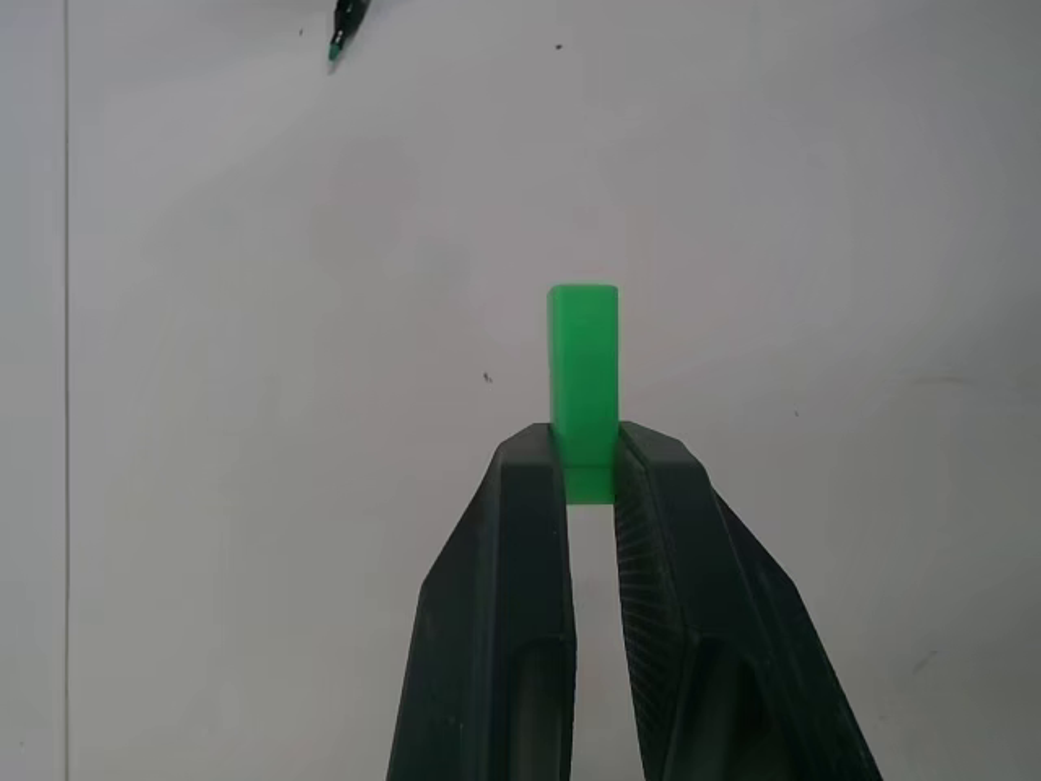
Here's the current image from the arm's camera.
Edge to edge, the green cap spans 0.4 in.
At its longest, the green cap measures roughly 1.3 in.
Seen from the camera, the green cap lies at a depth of 3.7 in.
